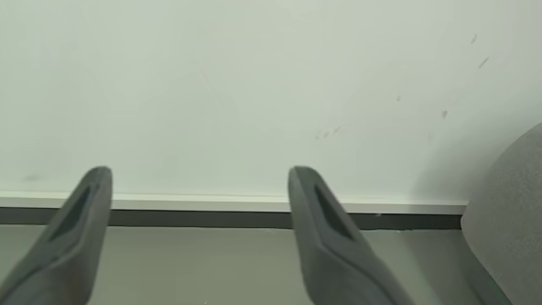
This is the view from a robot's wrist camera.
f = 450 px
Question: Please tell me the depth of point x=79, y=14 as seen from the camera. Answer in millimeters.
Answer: 569 mm

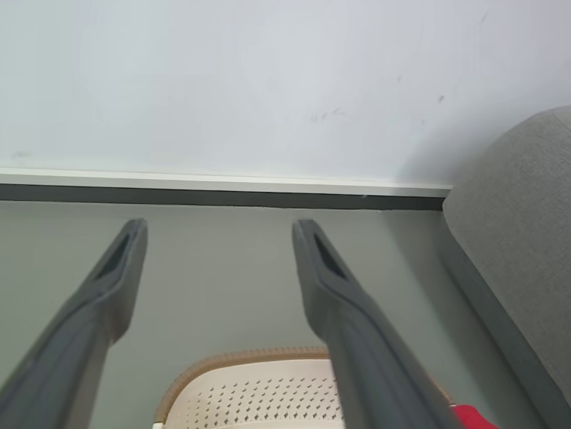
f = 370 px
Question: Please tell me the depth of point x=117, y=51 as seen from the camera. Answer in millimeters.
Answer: 461 mm

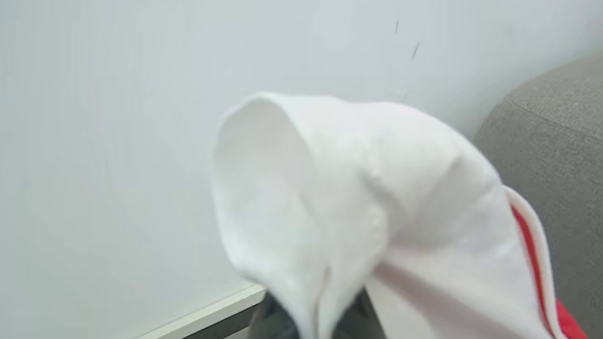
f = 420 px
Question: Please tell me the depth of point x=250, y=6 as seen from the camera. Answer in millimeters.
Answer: 441 mm

